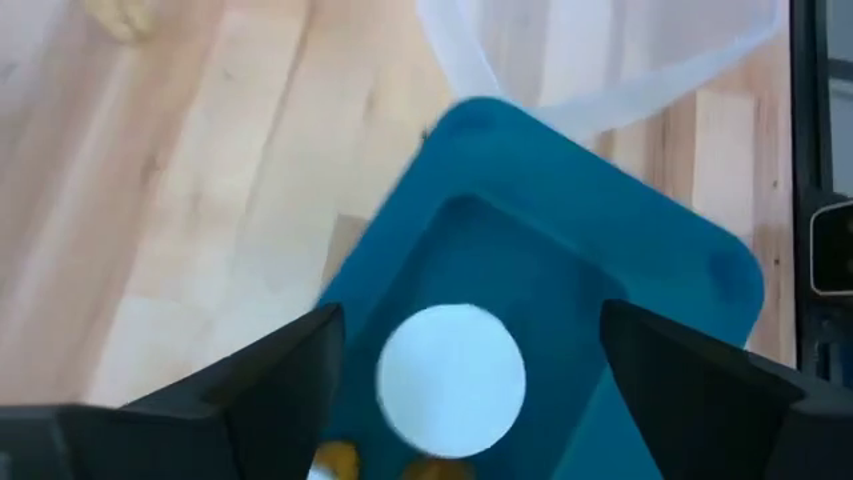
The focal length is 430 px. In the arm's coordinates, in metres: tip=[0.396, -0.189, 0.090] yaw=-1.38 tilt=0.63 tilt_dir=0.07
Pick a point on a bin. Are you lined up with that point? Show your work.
Bin: pixel (533, 287)
Going straight down, the gripper lands at: (456, 328)
Error right in the image ≈ 0.048 m
Error up in the image ≈ 0.025 m
Image right, in the arm's axes = (cos(yaw), sin(yaw)) = (cos(-1.38), sin(-1.38)) = (0.190, -0.982)
Image up, in the arm's axes = (-sin(yaw), cos(yaw)) = (0.982, 0.190)
Move = error right × image right + error up × image up = 0.048 × (0.190, -0.982) + 0.025 × (0.982, 0.190) = (0.034, -0.042) m
Goal = tip + move = (0.396, -0.189) + (0.034, -0.042) = (0.430, -0.231) m
Distance to move = √(0.034² + (-0.042)²) = 0.054 m
Lined up (within 0.02 m)? 0.054 ≥ 0.02, so no
